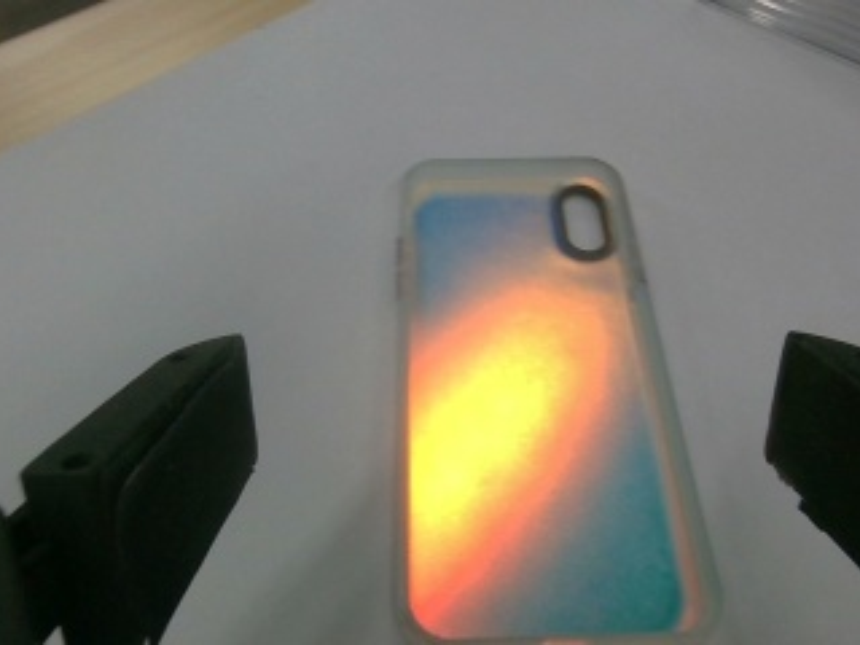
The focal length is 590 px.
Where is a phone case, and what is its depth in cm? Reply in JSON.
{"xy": [557, 549], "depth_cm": 14.3}
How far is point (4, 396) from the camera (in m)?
0.159
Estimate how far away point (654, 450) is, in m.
0.157
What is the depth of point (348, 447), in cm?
15.5
